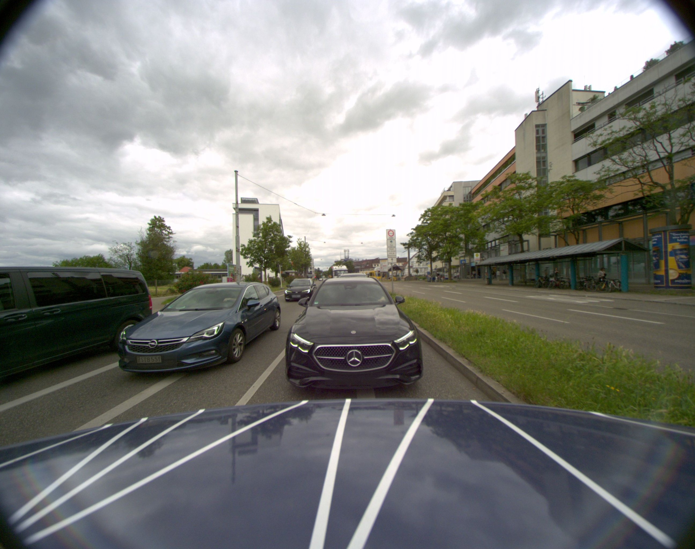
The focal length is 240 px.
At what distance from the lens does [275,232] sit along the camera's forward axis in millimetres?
28679

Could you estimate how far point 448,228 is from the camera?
36.5 m

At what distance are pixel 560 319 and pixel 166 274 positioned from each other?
5928cm

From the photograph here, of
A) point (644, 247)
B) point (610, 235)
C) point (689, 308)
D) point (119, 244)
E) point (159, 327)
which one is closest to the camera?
point (159, 327)

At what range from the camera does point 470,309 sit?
11.5 meters

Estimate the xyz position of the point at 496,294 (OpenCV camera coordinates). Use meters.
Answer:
(11.85, 1.41, 19.66)

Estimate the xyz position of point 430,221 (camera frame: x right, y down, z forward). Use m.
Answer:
(14.31, -9.88, 42.90)

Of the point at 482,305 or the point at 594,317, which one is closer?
the point at 594,317

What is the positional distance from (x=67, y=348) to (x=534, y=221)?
3199 cm

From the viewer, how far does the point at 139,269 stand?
1848 inches

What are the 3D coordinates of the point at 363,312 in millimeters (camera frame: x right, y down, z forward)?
(266, 643, 4464)

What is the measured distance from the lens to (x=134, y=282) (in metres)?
5.79

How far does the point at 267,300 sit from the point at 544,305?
46.8 feet

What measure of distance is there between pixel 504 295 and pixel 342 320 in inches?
793

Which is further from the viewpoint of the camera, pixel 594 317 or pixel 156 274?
pixel 156 274

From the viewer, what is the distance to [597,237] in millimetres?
26679

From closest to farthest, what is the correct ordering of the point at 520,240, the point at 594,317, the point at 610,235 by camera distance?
the point at 594,317 < the point at 610,235 < the point at 520,240

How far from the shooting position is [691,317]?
9.60 m

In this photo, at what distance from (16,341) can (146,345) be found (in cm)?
187

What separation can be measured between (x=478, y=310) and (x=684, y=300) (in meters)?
12.3

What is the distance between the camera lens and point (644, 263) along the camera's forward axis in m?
20.8

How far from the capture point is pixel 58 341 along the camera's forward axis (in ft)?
13.4

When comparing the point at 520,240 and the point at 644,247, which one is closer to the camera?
the point at 644,247
